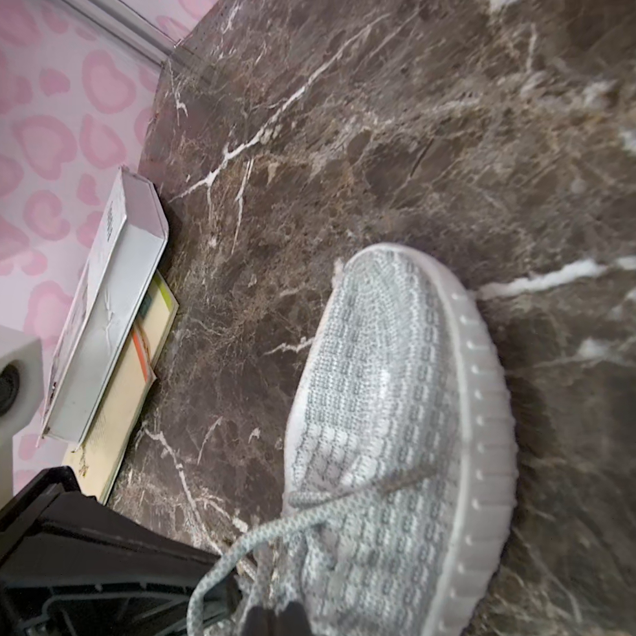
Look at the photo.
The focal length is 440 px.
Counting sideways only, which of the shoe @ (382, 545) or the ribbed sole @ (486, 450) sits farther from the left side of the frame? the ribbed sole
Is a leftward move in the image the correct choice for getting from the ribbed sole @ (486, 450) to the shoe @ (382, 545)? yes
